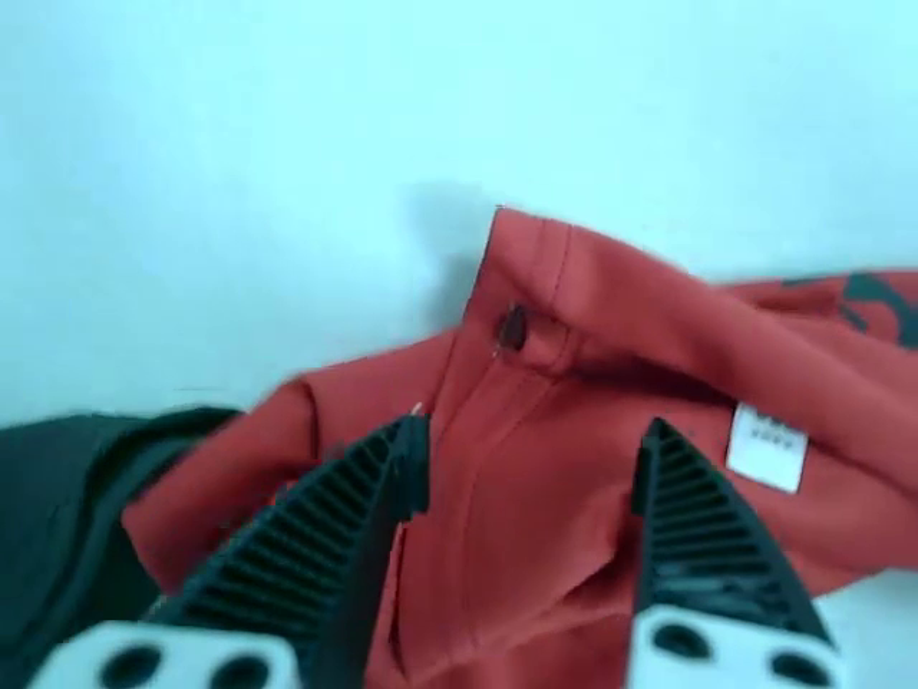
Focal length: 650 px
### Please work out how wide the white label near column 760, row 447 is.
That'd be about 1.9 centimeters.

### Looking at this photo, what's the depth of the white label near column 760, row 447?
Close to 15.8 centimeters.

